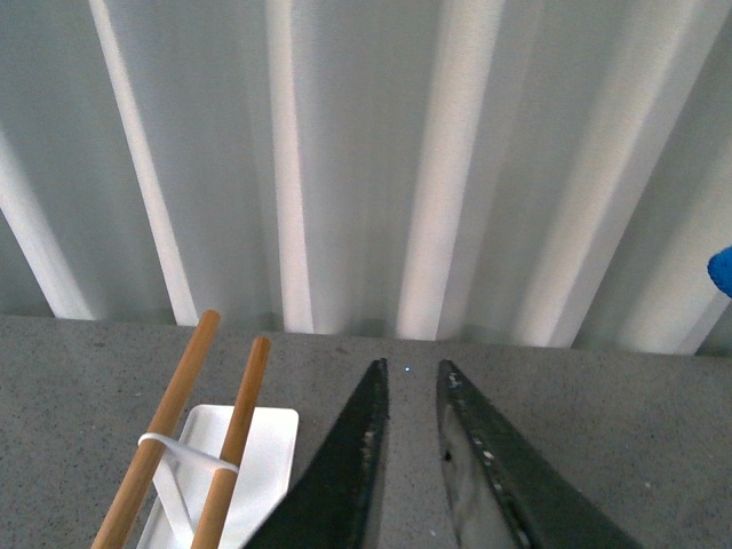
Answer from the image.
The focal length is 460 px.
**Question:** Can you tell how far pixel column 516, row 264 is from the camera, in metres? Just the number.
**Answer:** 0.550

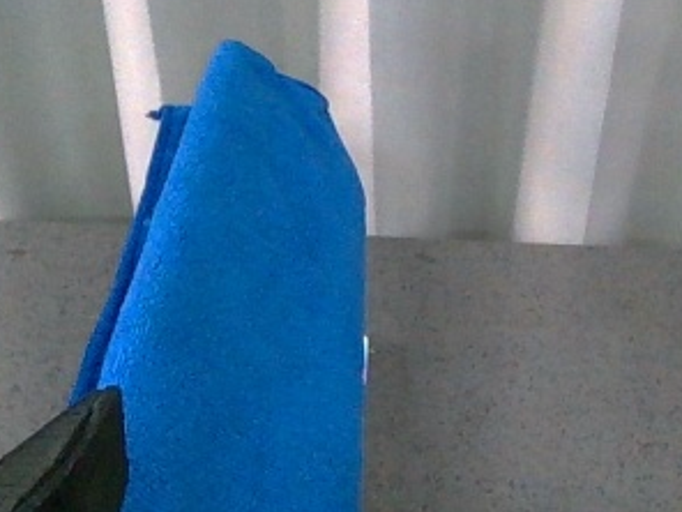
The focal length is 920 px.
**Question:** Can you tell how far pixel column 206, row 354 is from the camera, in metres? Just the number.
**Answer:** 0.312

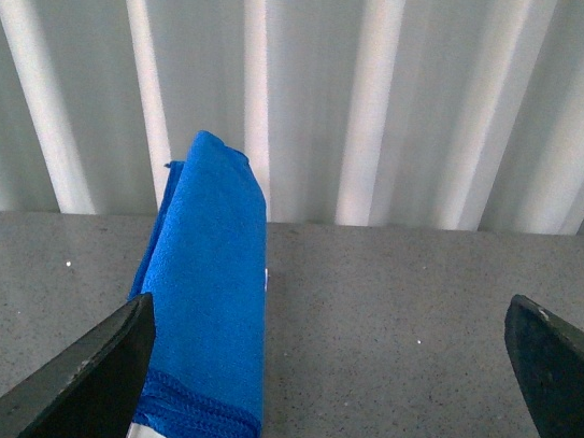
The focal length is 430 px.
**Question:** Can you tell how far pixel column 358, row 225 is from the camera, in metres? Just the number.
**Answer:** 0.690

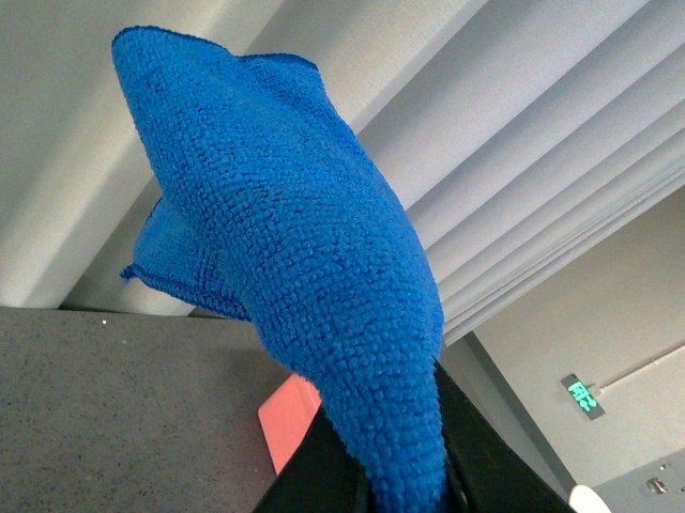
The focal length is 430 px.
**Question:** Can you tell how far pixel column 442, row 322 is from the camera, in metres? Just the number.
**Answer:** 0.105

